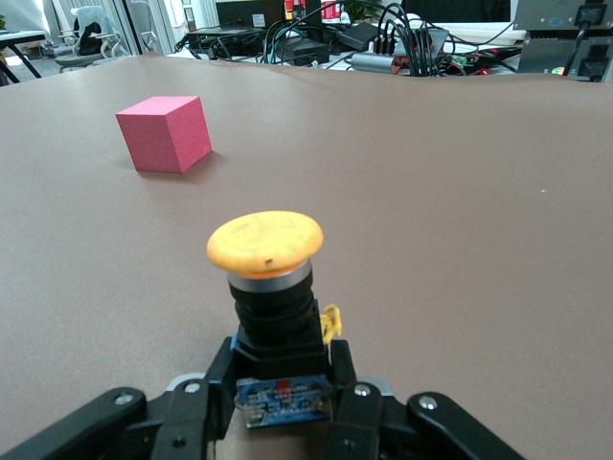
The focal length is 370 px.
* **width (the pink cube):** 80 millimeters
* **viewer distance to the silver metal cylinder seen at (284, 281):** 118 millimeters
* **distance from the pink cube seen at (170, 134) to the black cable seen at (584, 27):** 579 millimeters
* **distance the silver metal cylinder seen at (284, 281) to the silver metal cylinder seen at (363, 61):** 726 millimeters
